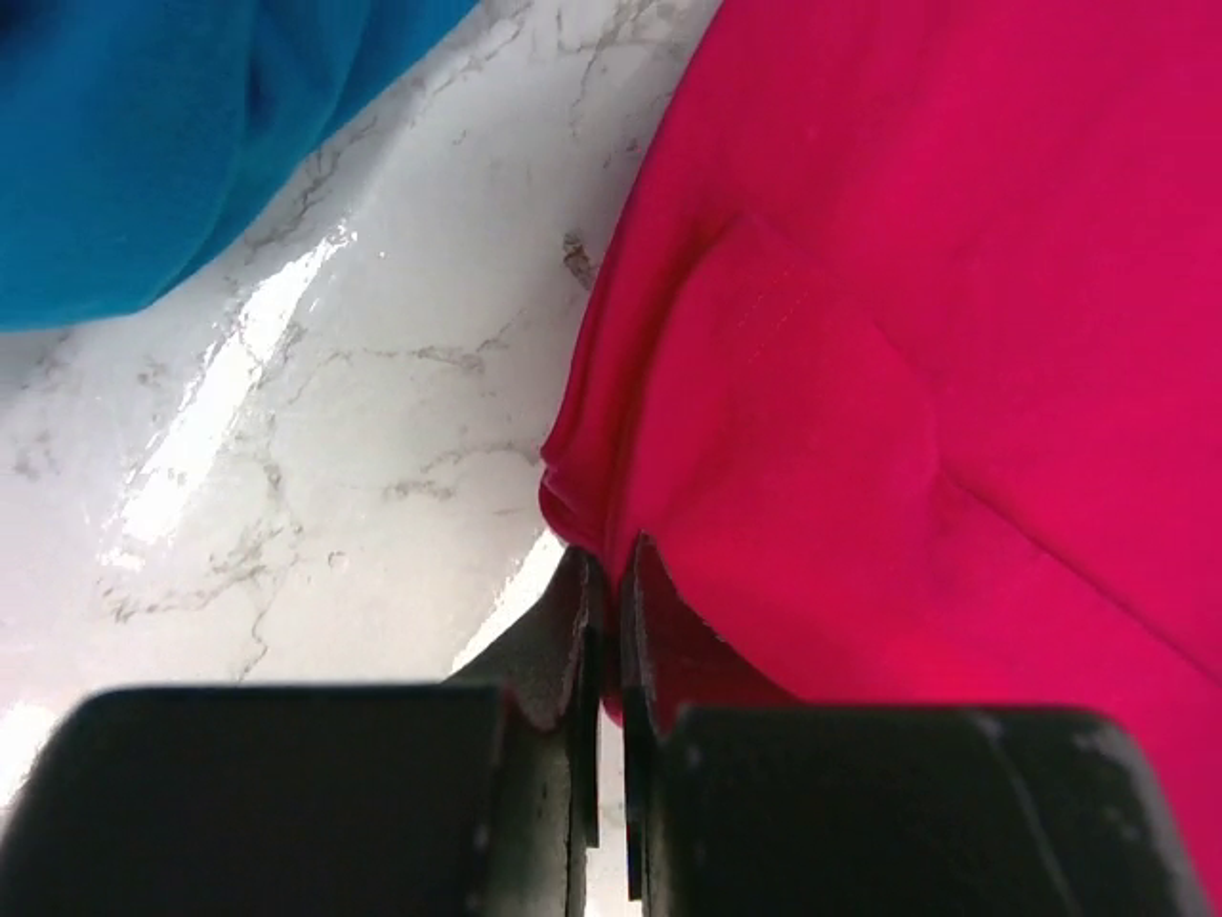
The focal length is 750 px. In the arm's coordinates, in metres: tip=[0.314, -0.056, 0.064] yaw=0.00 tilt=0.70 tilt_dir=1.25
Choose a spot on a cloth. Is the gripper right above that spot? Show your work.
Cloth: at (898, 377)
Spot straight below the gripper: (592, 527)
Error right in the image ≈ 0.086 m
Error up in the image ≈ 0.029 m
Image right, in the arm's axes = (cos(yaw), sin(yaw)) = (cos(0.00), sin(0.00)) = (1.000, 0.000)
Image up, in the arm's axes = (-sin(yaw), cos(yaw)) = (0.000, 1.000)
Move = error right × image right + error up × image up = 0.086 × (1.000, 0.000) + 0.029 × (0.000, 1.000) = (0.086, 0.029) m
Target = tip + move = (0.314, -0.056) + (0.086, 0.029) = (0.400, -0.027) m
Length of the move = √(0.086² + 0.029²) = 0.091 m
Lined up (within 0.02 m)? 0.091 ≥ 0.02, so no
